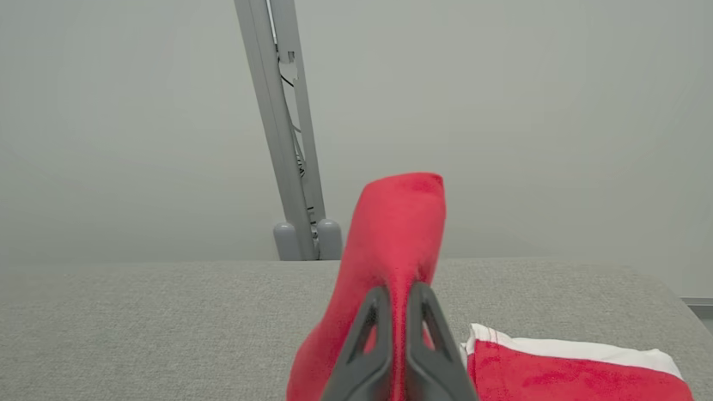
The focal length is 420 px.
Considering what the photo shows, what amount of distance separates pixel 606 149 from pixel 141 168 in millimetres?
716

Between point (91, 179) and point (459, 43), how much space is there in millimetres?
599

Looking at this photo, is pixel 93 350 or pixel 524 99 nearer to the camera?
pixel 93 350

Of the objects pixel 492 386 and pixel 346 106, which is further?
pixel 346 106

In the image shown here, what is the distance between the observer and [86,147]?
0.67m

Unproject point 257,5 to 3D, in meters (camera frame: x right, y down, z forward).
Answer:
(-0.125, -0.247, 0.560)

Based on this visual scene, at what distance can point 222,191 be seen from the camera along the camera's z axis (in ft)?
2.30

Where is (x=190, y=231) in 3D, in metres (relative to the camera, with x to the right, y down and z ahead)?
(-0.283, 0.054, 0.748)

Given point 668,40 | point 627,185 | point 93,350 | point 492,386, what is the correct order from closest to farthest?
1. point 492,386
2. point 93,350
3. point 668,40
4. point 627,185

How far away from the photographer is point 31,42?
0.59 metres

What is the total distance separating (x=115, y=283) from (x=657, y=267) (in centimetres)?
84.4

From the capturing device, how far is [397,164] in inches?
26.15

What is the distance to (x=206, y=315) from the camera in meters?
0.38

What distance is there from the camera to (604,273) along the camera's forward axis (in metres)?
0.42

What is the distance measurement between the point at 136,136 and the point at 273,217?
0.769 ft

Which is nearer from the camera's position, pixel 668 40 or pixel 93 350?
pixel 93 350

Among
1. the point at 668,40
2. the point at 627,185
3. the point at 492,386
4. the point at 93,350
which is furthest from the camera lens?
the point at 627,185

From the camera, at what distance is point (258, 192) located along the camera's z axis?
27.53 inches

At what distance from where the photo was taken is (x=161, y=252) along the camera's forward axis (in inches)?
30.54

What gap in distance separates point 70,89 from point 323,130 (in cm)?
35.7

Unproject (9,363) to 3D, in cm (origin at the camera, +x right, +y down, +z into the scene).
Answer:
(-27.7, 13.0, 34.5)

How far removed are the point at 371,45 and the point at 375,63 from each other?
0.03 m

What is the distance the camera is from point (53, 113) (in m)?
0.65
